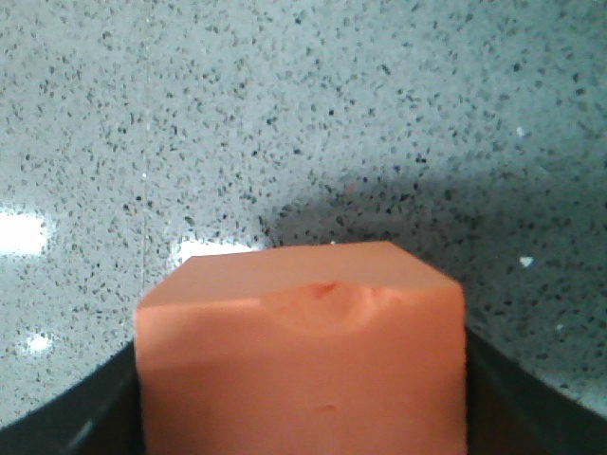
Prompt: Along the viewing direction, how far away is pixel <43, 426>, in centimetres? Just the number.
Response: 6.6

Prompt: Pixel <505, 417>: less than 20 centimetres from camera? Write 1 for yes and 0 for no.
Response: 1

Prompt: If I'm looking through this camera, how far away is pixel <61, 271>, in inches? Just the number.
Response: 6.9

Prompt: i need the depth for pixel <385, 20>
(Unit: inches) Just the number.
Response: 5.4

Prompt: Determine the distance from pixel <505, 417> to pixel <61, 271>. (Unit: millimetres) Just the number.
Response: 160

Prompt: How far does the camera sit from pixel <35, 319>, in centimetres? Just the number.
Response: 18.0

